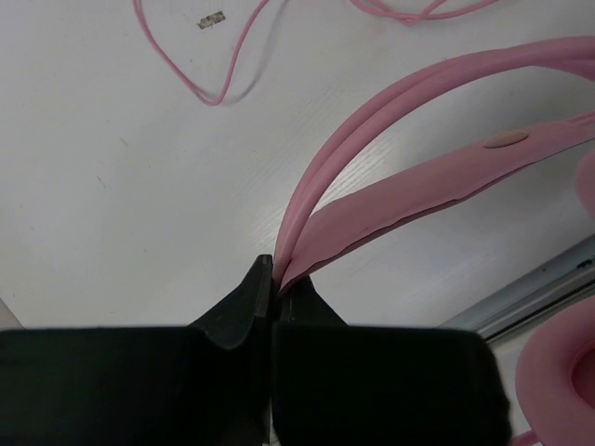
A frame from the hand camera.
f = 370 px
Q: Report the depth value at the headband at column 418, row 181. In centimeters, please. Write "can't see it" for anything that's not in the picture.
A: 11.3
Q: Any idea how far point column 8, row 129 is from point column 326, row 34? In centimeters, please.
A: 44.5
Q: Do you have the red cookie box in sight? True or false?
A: false
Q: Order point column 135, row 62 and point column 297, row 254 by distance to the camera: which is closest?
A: point column 297, row 254
